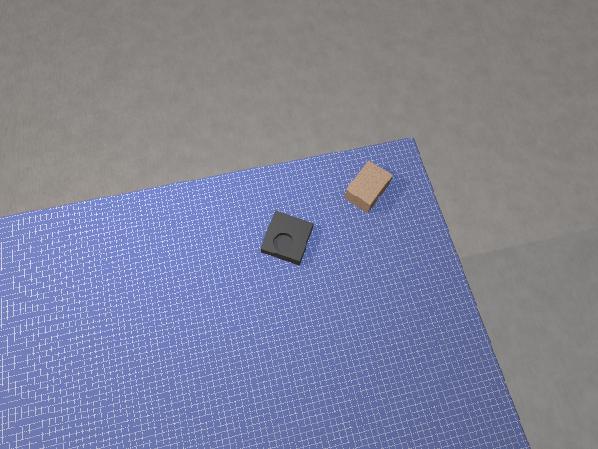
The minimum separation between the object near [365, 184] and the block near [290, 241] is 8.3 centimeters.
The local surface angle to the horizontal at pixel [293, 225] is 0°.
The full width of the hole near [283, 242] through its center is 3.6 centimeters.
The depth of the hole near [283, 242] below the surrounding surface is 0.9 centimeters.
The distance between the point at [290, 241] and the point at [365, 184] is 17.0 centimeters.
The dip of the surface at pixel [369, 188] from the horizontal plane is 0°.
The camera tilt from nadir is 24°.
